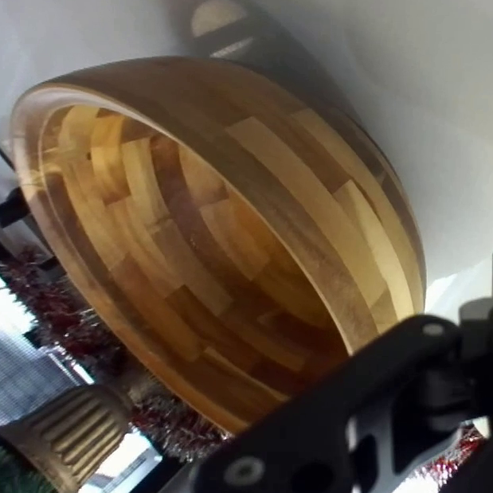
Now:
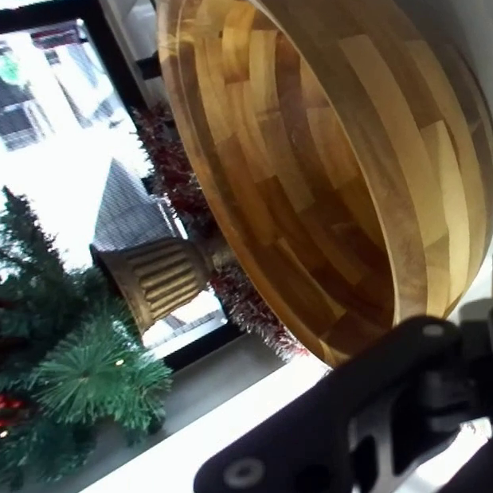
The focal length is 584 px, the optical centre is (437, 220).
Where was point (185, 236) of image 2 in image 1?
[91, 381]
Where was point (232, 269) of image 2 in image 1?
[155, 399]
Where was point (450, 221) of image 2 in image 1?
[386, 274]
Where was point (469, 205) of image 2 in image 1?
[399, 253]
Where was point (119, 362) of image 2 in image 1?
out of view
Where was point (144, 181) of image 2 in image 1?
[28, 335]
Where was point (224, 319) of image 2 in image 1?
[158, 457]
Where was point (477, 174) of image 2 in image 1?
[398, 222]
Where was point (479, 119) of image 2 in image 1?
[383, 170]
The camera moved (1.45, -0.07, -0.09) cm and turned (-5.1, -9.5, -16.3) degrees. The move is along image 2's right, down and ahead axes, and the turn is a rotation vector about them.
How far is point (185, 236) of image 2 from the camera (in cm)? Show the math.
Match in image 1: (91, 381)
Lens distortion: small
Corrected for the turn = (91, 381) rotated by (5.1, 9.5, 16.3) degrees = (193, 236)
Parallax in x = 193 - 185 = 8 px, too small to triangulate
Estimated depth ≈ 94.8 cm
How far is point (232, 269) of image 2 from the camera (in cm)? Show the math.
Match in image 1: (155, 399)
Lens distortion: small
Corrected for the turn = (155, 399) rotated by (5.1, 9.5, 16.3) degrees = (241, 269)
Parallax in x = 241 - 232 = 9 px, too small to triangulate
Estimated depth ≈ 92.9 cm
